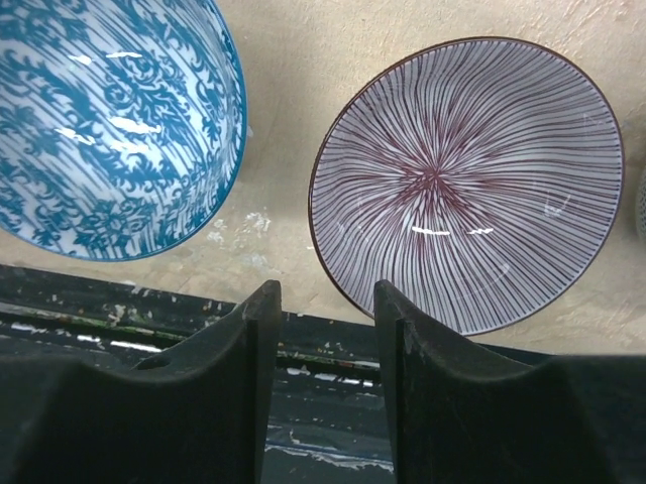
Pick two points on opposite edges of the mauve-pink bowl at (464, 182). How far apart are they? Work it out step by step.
True size ≈ 11.1 cm
Opposite edges: (319, 150), (615, 214)
Size in pixels = √((615 − 319)² + (214 − 150)²) = 303 px
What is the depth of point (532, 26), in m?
0.17
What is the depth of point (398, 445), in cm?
10.0
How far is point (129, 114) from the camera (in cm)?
17.9
